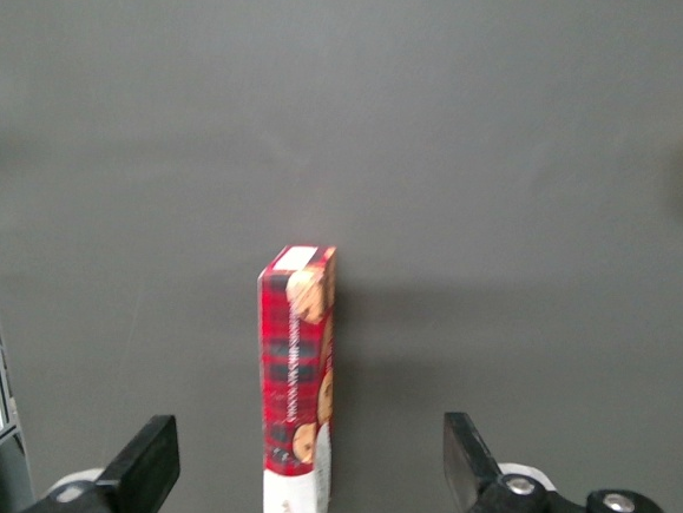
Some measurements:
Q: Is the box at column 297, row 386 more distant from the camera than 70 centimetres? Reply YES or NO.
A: NO
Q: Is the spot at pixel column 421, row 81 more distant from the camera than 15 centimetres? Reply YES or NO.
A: YES
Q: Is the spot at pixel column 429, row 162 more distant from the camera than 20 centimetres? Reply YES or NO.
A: YES
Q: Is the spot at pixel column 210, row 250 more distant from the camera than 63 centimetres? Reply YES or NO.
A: NO
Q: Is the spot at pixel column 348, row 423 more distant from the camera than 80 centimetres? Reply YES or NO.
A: NO
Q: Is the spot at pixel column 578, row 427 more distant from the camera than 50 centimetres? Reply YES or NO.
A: NO
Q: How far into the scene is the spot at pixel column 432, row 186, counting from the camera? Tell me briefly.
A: The z-distance from the camera to the spot at pixel column 432, row 186 is 36.8 centimetres.
